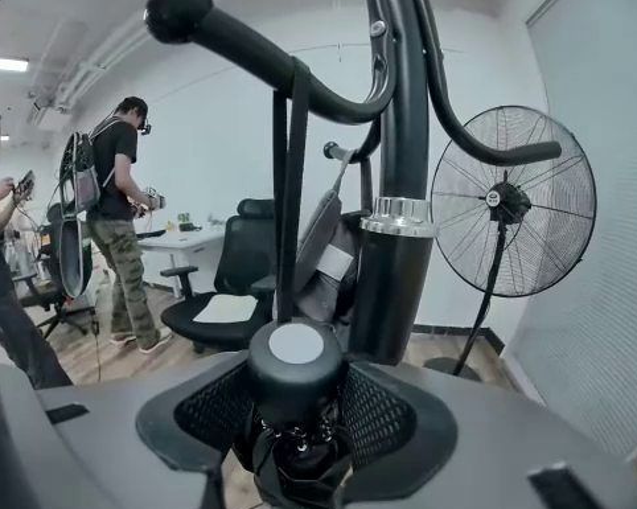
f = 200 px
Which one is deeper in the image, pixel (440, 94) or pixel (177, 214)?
Pixel (177, 214)
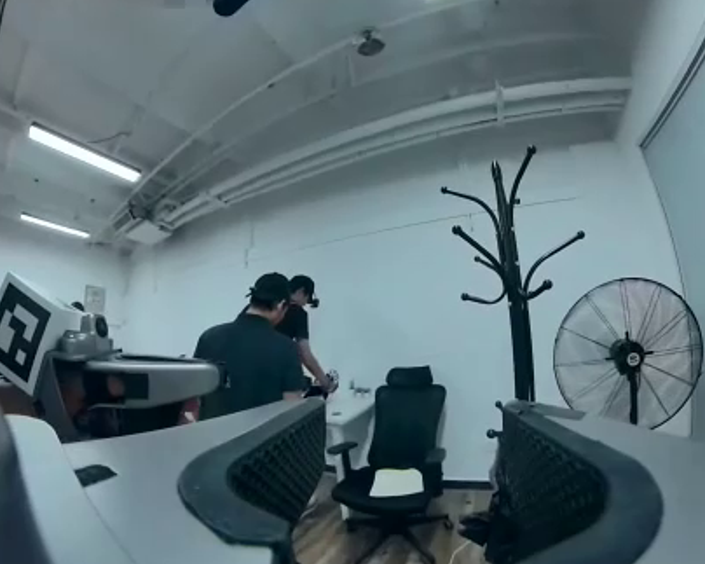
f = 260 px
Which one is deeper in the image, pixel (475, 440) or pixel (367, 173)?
Pixel (367, 173)
